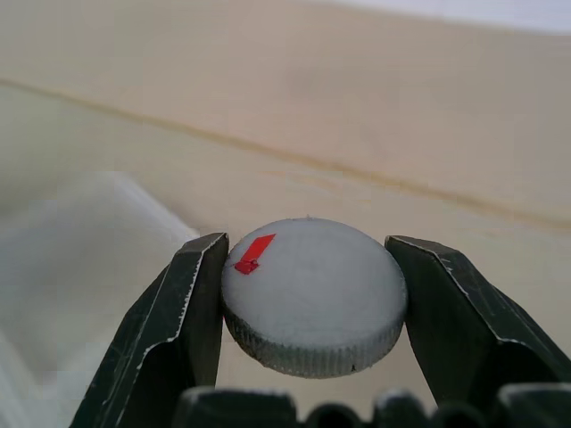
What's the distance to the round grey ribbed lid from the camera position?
About 7.8cm from the camera.
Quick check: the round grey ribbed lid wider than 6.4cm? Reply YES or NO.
NO
